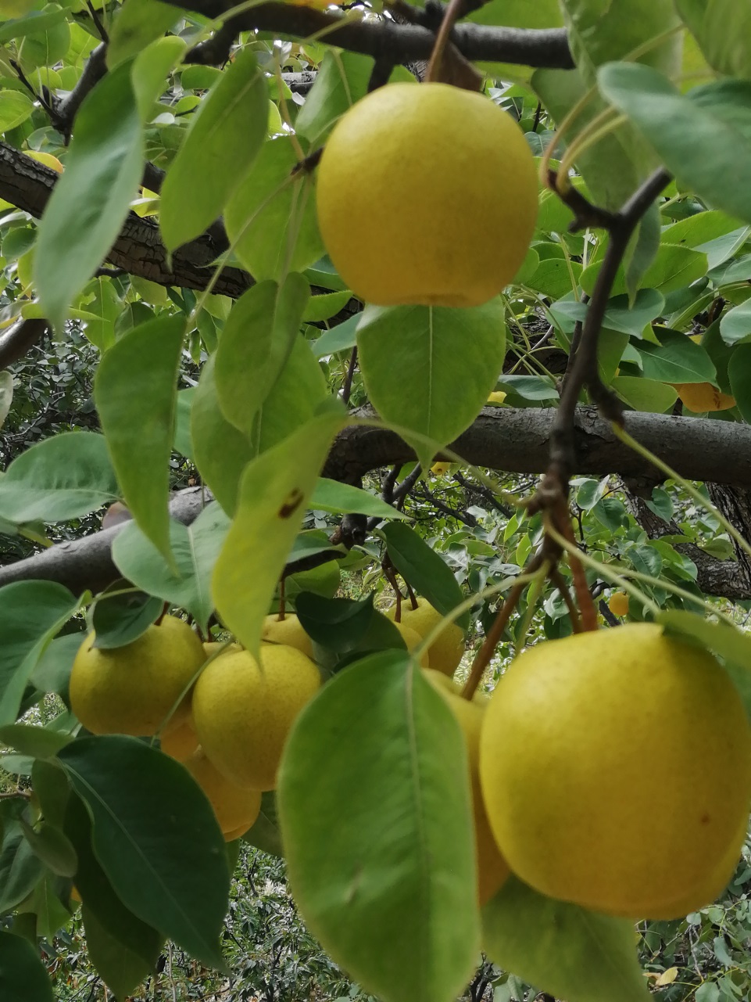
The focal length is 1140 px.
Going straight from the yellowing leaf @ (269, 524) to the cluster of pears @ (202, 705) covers 217 mm.
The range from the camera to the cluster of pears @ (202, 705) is 527 mm.
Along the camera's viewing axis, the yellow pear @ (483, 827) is 370 mm out.
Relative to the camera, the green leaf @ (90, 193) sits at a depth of 328 mm.
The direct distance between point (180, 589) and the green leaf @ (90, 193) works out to 197 mm.
